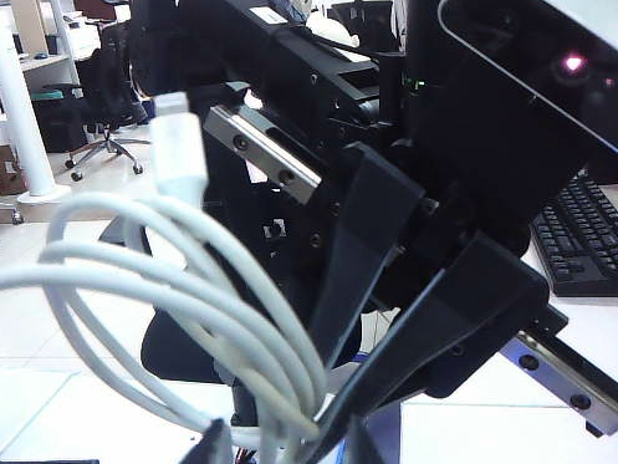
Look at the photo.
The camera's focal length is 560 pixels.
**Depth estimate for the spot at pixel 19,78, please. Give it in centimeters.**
353

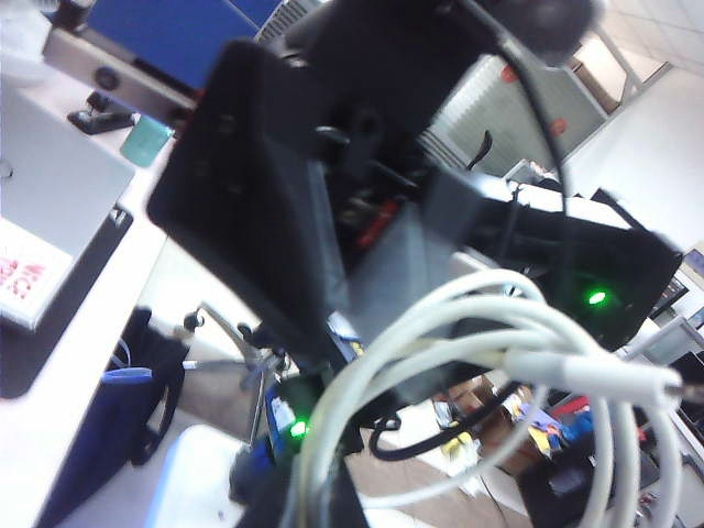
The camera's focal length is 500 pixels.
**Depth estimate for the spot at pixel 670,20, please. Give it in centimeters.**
421

